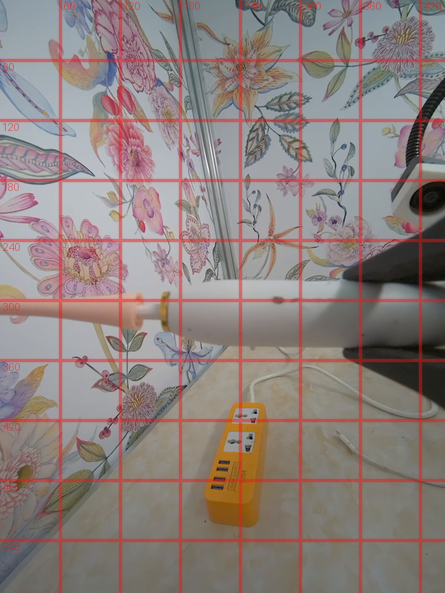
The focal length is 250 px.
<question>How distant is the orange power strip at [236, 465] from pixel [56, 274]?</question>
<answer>12.6 in</answer>
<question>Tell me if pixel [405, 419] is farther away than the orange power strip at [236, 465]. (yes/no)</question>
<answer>yes</answer>
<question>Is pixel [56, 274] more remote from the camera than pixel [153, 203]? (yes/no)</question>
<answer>no</answer>
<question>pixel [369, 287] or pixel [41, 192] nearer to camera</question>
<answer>pixel [369, 287]</answer>
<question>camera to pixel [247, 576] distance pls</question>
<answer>7.7 in</answer>
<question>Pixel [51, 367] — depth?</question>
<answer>12.0 in</answer>
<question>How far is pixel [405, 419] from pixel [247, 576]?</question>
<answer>10.5 in</answer>
